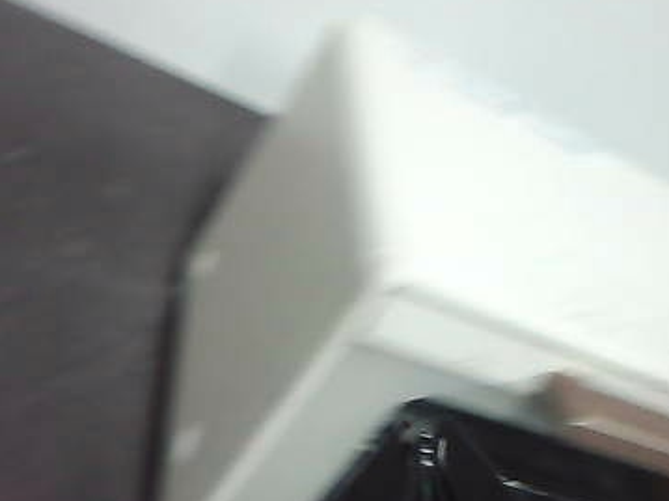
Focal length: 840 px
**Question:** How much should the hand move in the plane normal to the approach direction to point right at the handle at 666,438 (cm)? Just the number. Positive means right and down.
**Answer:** [8.5, 10.3]

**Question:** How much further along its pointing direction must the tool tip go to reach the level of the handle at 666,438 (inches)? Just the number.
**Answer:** 6.2

